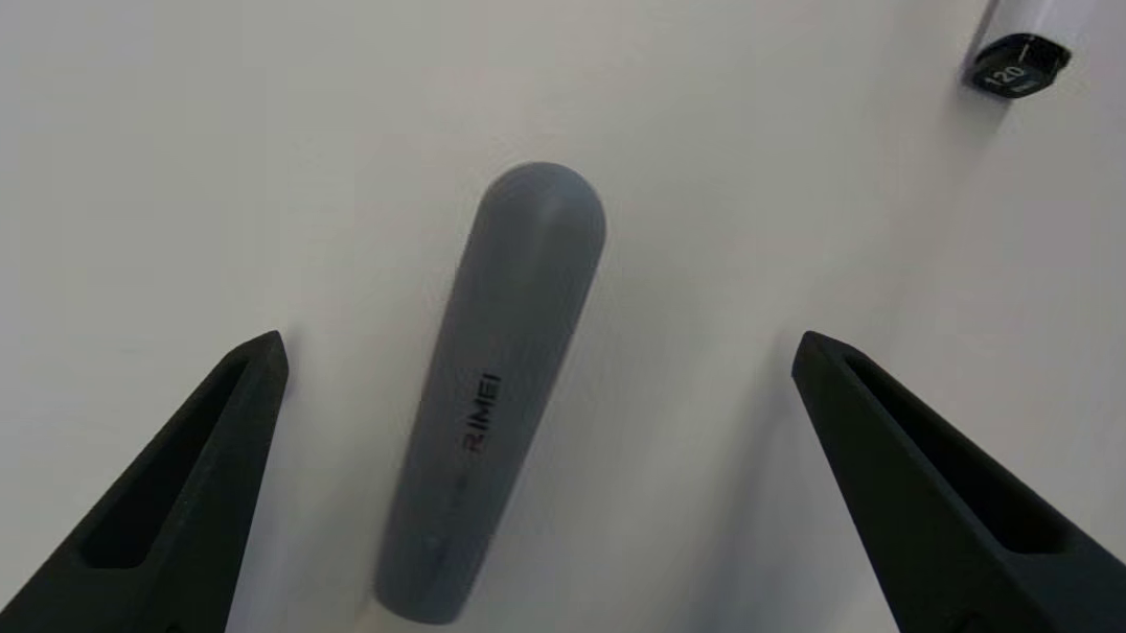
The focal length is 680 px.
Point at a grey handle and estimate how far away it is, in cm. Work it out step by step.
Pixel: (536, 236)
Endpoints: (408, 617), (561, 166)
Apparent span = √((561 - 408)² + (617 - 166)²) = 476 px
Real span ≈ 8.4 cm
Distance = focal length × real span / apparent span = 680 × 8.4 / 476 = 12.0 cm
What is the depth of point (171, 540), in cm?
7.5
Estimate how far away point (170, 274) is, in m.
0.13
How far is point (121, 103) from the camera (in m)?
0.13
